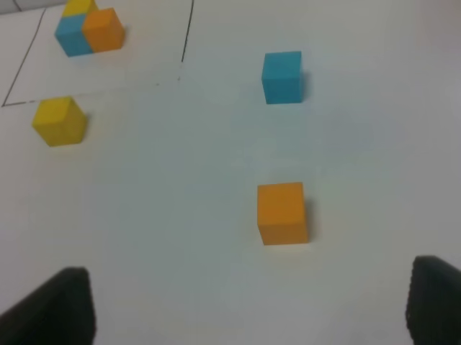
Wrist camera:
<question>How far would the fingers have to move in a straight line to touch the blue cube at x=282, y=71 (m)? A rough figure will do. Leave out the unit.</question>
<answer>0.37</answer>
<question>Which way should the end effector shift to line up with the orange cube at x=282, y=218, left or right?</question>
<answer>right</answer>
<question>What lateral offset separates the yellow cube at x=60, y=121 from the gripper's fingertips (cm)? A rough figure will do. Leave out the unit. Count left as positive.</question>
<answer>+19</answer>
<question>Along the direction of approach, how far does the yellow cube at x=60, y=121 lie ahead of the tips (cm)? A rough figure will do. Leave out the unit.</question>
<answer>37</answer>
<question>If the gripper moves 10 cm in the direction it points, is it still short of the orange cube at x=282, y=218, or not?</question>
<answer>Yes</answer>
